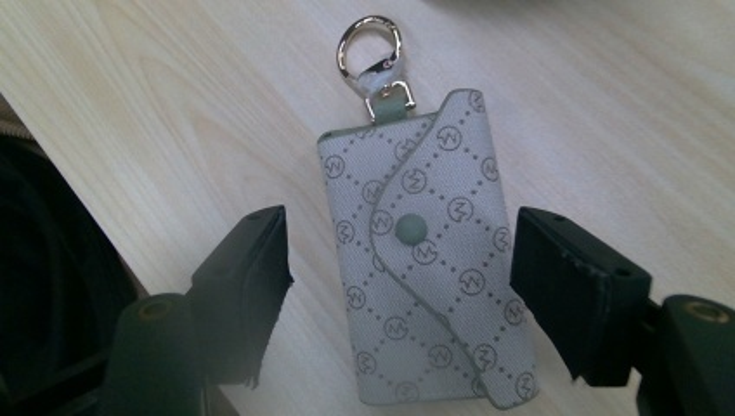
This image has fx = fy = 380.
The real-world distance between the spot at column 56, row 214 and the spot at column 345, row 47 is approximately 0.219 meters.
Relative to the camera, the spot at column 477, row 146 sits at a depth of 0.128 meters.
A string stretched from the spot at column 477, row 146 to the spot at column 472, row 345 would measure 0.066 meters.
The picture puts the spot at column 266, row 245 at a depth of 0.083 meters.
Measured from the camera, the spot at column 345, row 47 is 0.158 meters away.
The distance between the lens and the spot at column 56, row 214 is 0.240 meters.
Between the spot at column 35, row 158 and the spot at column 572, row 169, the distance is 0.330 meters.
From the lens, the spot at column 35, row 158 is about 0.259 meters away.
